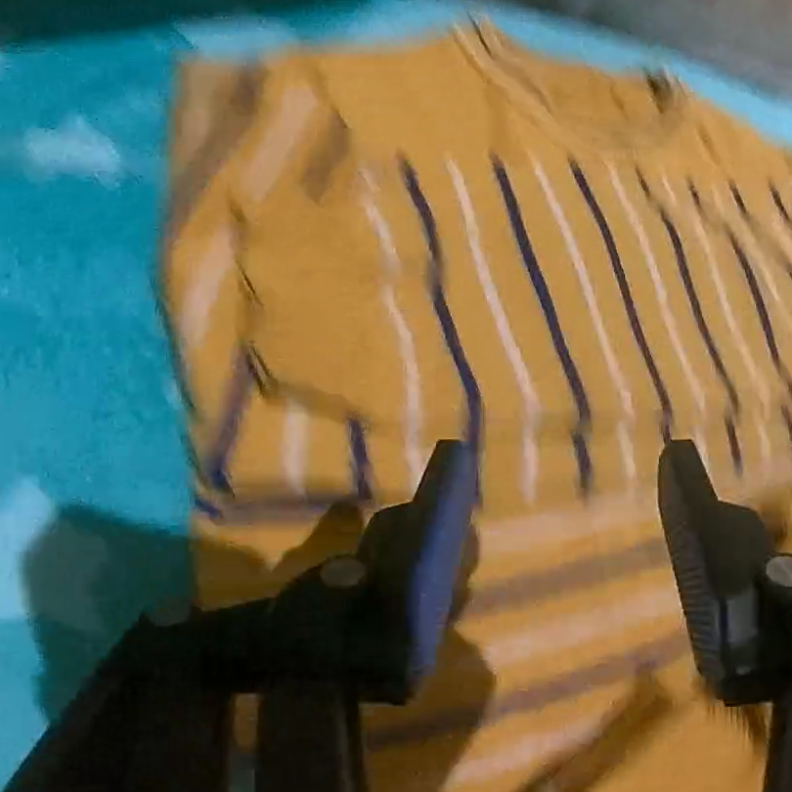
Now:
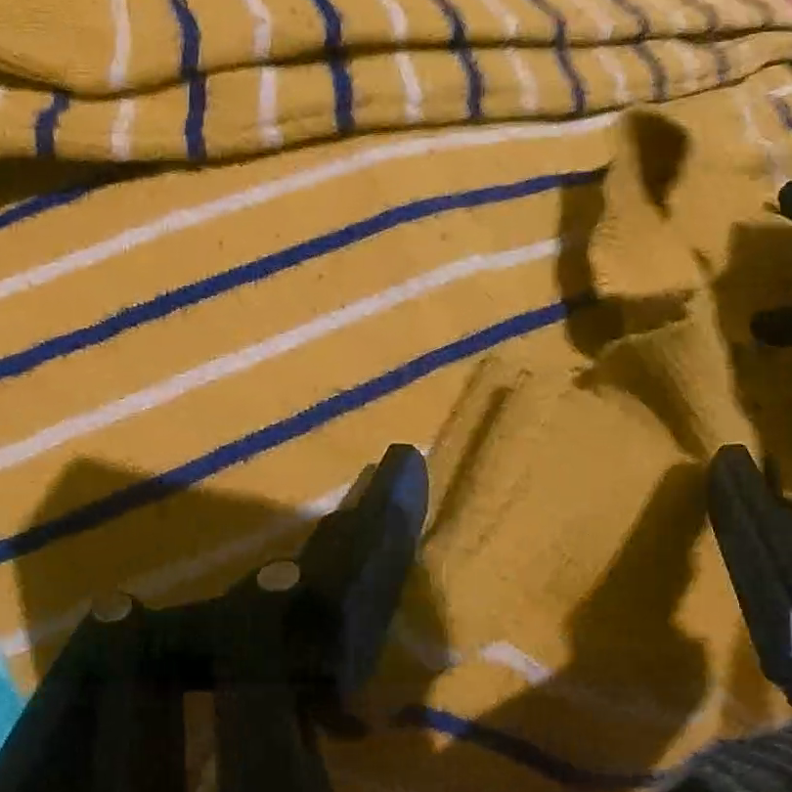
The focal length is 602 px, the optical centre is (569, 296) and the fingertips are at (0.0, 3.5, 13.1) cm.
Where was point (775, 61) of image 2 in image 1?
out of view
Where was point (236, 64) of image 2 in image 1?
[510, 439]
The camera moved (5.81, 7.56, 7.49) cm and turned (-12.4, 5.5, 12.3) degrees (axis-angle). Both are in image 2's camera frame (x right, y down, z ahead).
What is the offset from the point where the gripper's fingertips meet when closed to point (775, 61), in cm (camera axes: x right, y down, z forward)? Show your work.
In image 1: out of view, so can't triangulate
Depth by eye ~ 28.5 cm
Right of the camera ~ 10.8 cm
Down from the camera ~ -12.4 cm
From the fingertips = (right, down, depth) - fingertips = (10.8, -12.4, 28.5) - (0.0, 3.5, 13.1) = (10.8, -15.9, 15.4) cm
Would closing now pinch that exact spot? no
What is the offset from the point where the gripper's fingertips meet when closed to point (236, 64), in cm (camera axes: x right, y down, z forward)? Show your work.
In image 1: (510, 439)
Lens distortion: too large to triangulate
Depth by eye ~ 14.4 cm
Right of the camera ~ -9.6 cm
Down from the camera ~ -6.7 cm
From the fingertips = (right, down, depth) - fingertips = (-9.6, -6.7, 14.4) - (0.0, 3.5, 13.1) = (-9.6, -10.2, 1.3) cm
Would closing now pinch that exact spot? no
